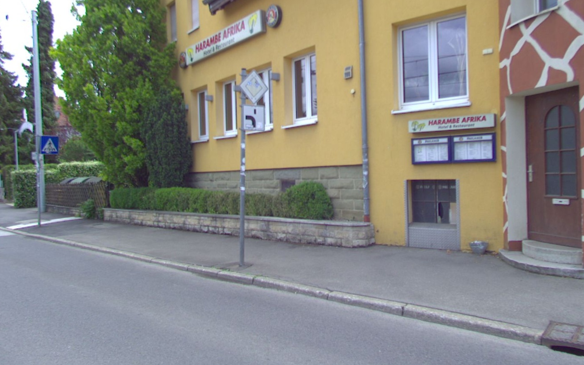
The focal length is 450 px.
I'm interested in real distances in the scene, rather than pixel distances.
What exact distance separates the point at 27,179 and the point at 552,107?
24.6 meters

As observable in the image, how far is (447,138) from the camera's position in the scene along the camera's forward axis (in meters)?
7.60

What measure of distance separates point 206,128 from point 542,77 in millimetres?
9744

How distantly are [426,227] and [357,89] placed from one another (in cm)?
281

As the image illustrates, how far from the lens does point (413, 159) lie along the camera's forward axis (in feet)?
26.1

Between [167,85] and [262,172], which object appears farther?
[167,85]

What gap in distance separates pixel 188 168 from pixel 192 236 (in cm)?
356

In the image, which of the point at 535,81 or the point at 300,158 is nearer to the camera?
the point at 535,81

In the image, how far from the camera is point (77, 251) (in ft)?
32.3

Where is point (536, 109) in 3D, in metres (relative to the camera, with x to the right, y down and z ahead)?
(3.70, -1.08, 6.82)

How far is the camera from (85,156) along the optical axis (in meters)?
29.0

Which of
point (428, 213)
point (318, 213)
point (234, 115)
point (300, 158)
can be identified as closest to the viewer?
point (428, 213)

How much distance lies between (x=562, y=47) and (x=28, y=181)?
24.9m

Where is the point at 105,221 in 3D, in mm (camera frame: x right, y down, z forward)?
(-6260, 1277, 14979)

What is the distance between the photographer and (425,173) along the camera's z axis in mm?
7909

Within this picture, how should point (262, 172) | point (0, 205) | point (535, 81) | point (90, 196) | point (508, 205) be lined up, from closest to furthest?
1. point (535, 81)
2. point (508, 205)
3. point (262, 172)
4. point (90, 196)
5. point (0, 205)

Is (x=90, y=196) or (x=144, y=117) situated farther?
(x=90, y=196)

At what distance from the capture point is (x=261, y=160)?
11135 mm

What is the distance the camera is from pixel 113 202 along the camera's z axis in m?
14.6

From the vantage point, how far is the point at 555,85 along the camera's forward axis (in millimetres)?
6302

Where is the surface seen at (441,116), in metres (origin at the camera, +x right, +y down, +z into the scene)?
(2.52, -1.08, 7.59)

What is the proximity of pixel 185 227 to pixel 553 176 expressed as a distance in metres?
8.59

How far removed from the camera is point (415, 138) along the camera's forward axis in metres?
7.91
